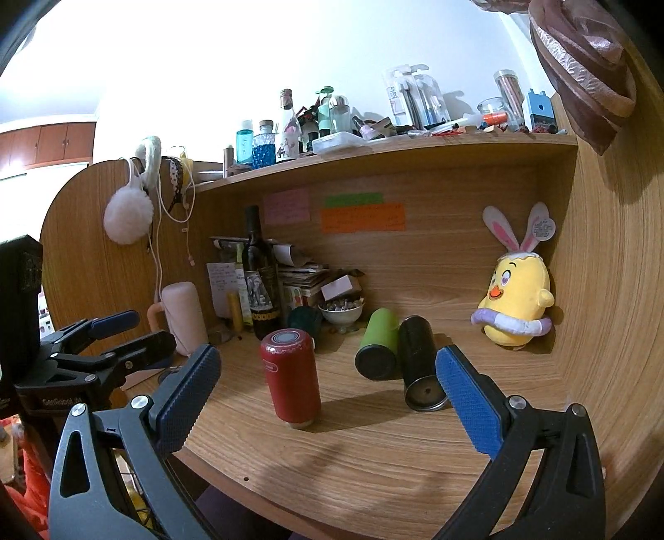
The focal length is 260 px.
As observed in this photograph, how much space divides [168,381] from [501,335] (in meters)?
0.477

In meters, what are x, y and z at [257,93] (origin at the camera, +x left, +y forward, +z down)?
(0.224, 0.648, -0.586)

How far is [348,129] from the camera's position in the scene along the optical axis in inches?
18.02

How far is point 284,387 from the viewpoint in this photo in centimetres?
26.8

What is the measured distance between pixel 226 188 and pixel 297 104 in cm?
32.9

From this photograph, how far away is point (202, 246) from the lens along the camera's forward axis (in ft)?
1.993

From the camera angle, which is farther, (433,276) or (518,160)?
(433,276)

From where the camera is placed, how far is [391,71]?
0.426 m

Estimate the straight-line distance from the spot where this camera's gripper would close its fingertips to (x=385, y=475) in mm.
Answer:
202

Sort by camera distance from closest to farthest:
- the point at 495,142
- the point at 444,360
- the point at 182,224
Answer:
the point at 444,360, the point at 495,142, the point at 182,224

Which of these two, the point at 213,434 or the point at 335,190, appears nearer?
the point at 213,434

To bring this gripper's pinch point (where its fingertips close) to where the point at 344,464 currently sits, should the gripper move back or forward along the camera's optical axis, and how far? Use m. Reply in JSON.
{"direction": "forward", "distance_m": 0.102}

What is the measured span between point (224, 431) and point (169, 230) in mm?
456

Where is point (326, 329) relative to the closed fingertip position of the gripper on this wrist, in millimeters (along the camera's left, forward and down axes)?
(2, 470, 90)

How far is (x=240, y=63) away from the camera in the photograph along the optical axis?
64.1 cm

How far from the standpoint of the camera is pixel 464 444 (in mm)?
223

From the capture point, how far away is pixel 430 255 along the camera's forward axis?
0.552m

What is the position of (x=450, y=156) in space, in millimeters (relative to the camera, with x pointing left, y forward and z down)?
(-206, 360, -201)

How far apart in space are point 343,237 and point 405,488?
0.549m

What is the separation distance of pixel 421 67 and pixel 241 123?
45.8cm

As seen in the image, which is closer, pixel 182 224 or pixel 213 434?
pixel 213 434

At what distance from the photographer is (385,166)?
1.461 feet

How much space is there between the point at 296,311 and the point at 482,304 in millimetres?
408

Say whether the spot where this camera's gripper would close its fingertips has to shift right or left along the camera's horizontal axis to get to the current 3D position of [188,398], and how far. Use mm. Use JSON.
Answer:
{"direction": "left", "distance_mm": 52}

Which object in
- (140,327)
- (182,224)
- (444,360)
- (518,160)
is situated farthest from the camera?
(182,224)

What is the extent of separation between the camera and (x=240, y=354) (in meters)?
0.508

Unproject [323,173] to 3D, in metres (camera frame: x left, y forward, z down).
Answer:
(0.008, 0.474, -0.202)
